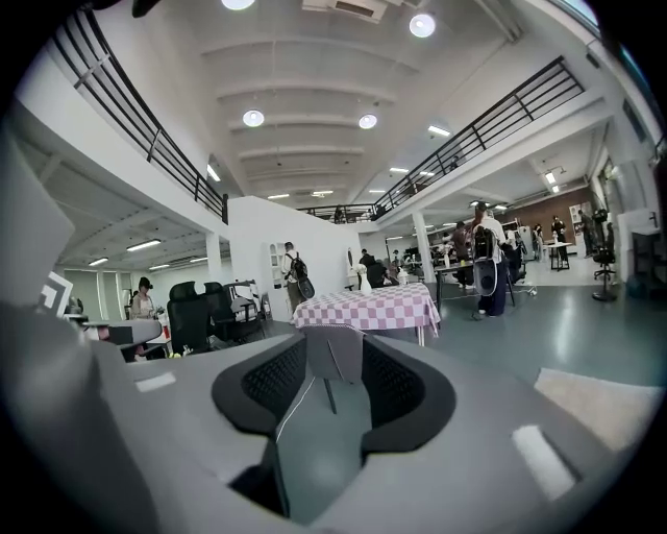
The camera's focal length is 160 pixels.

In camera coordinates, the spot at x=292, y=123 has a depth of 4.31 metres.
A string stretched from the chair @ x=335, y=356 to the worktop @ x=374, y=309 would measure 0.55 metres.
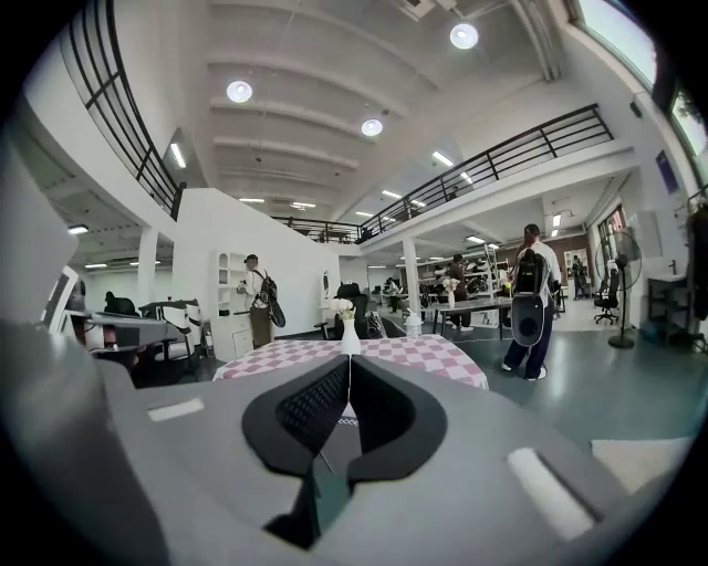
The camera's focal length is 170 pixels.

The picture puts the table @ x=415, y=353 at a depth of 0.76 metres.
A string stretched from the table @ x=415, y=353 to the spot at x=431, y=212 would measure 3.97 metres.
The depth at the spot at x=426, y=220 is 4.01 metres.
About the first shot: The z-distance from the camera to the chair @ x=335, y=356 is 0.72 metres.
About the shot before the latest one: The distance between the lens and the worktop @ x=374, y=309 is 1.16 metres.
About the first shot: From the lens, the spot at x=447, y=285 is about 4.05 metres away.
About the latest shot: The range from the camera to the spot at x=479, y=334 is 2.70 metres.
